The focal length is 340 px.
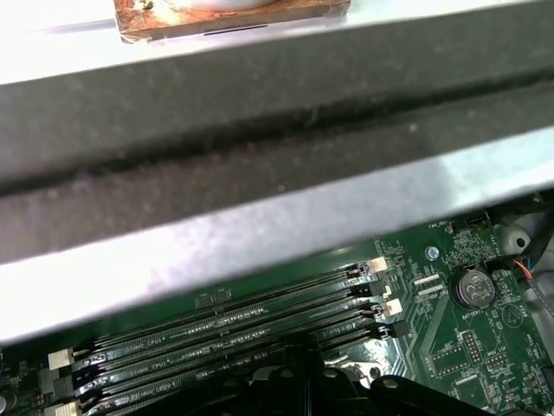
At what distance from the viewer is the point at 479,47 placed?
31mm

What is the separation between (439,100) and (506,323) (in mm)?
201

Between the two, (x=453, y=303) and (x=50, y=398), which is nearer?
(x=50, y=398)

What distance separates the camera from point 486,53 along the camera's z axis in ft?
0.103

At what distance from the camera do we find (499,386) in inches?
6.86

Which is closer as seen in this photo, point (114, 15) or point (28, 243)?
point (28, 243)

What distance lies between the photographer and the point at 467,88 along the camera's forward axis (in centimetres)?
3.1

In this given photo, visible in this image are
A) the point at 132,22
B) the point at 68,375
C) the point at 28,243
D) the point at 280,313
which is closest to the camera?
the point at 28,243

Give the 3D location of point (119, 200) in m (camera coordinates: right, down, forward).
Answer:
(-0.012, -0.001, 0.025)

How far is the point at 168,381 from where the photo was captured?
155 millimetres

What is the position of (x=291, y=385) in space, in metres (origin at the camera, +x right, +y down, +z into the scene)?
(0.004, 0.044, 0.087)

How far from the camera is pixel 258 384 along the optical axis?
85 millimetres

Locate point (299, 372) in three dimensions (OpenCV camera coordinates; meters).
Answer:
(0.007, 0.044, 0.095)

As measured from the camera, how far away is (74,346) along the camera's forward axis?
15.0 cm

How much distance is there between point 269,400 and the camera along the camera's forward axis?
7.7cm

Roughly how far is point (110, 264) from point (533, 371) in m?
0.228

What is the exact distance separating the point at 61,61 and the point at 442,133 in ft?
0.815

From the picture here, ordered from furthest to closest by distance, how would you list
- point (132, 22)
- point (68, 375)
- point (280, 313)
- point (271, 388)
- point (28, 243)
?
point (132, 22) → point (280, 313) → point (68, 375) → point (271, 388) → point (28, 243)

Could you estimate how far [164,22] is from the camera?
0.216 metres

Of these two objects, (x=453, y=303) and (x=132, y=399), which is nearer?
(x=132, y=399)

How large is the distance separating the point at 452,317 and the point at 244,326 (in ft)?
0.360

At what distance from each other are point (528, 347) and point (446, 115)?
209 millimetres

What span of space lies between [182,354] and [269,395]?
93 mm
